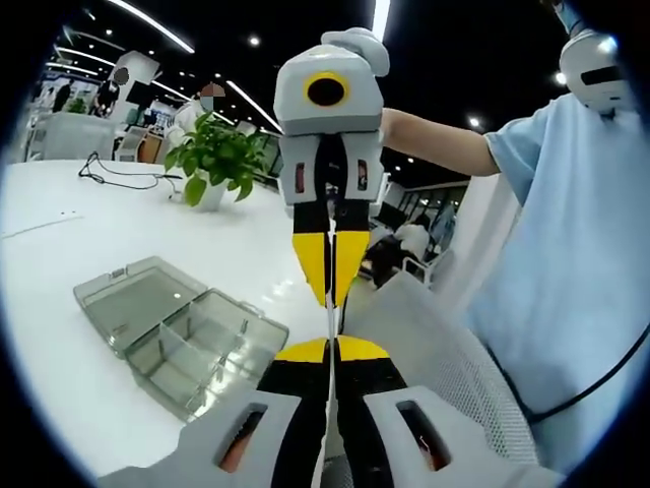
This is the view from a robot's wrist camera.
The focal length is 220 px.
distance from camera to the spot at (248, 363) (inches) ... 8.6
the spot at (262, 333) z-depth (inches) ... 9.8
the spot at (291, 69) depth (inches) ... 3.9
